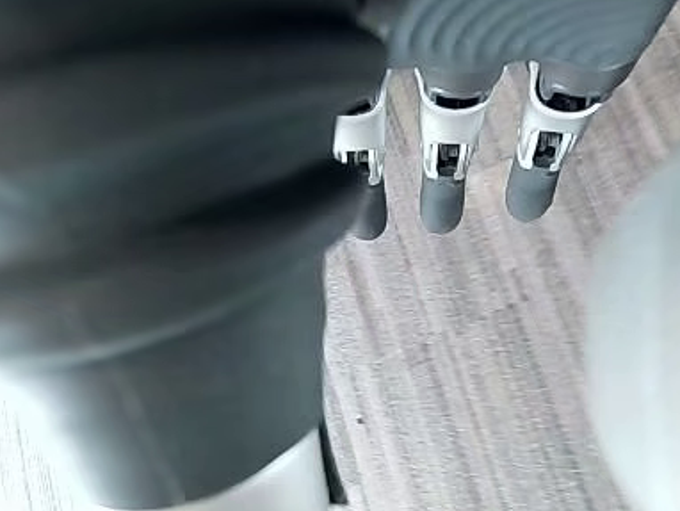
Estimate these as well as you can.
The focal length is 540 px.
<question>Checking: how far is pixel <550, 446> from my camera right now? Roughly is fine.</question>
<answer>Around 54 centimetres</answer>
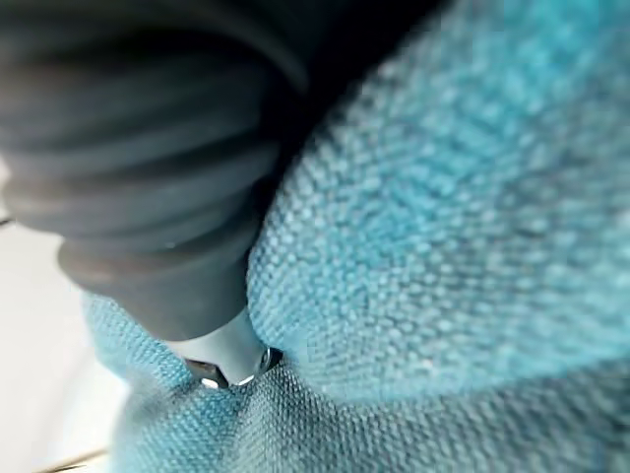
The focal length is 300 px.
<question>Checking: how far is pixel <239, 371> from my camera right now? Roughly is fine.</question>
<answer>Around 9 centimetres</answer>
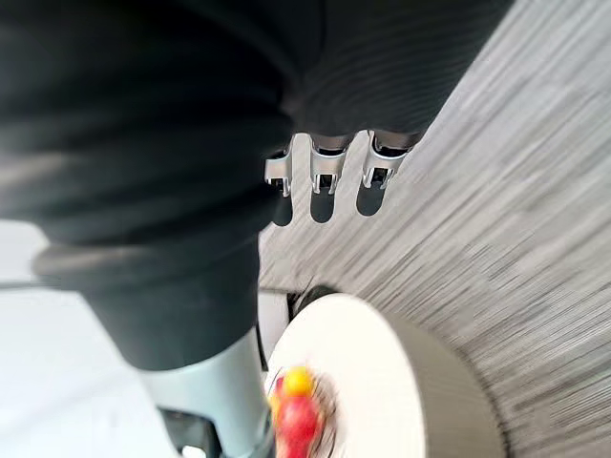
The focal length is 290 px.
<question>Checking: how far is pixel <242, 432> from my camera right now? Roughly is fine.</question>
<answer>Around 7 centimetres</answer>
